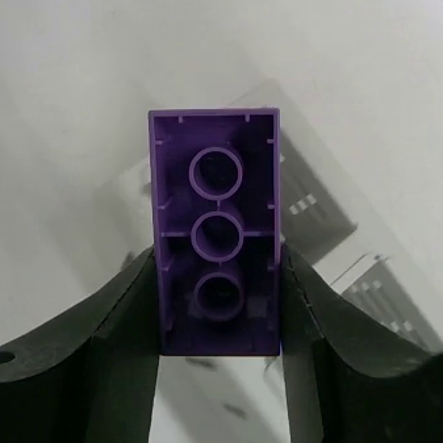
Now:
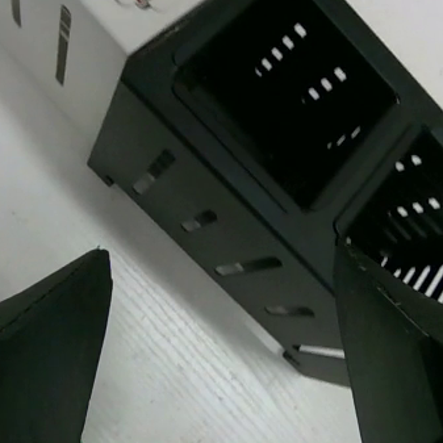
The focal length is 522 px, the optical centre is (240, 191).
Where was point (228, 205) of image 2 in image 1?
out of view
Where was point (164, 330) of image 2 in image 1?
out of view
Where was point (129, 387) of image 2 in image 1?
out of view
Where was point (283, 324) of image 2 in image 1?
out of view
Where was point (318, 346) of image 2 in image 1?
out of view
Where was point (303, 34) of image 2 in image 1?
out of view
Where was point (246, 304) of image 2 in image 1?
out of view
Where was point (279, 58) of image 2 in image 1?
out of view
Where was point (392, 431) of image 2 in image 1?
on the gripper
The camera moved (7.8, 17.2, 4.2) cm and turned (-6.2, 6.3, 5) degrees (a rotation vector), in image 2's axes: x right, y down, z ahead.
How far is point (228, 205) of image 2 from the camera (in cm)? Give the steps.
Match in image 1: out of view, so can't triangulate
Estimated depth ≈ 20.7 cm
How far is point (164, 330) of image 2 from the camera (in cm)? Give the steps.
Match in image 1: out of view, so can't triangulate
Estimated depth ≈ 30.3 cm
